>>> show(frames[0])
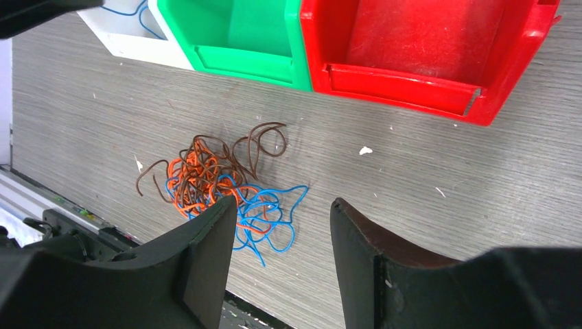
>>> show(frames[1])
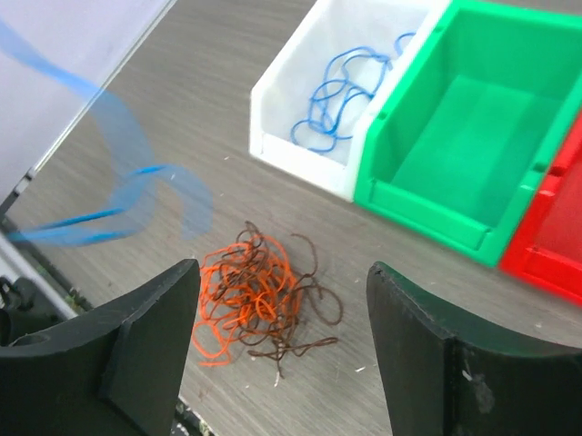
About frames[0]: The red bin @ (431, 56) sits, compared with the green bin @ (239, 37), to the right in the photo.
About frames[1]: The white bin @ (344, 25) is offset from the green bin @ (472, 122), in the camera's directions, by 10.9 cm to the left, 11.4 cm up and 5.1 cm forward.
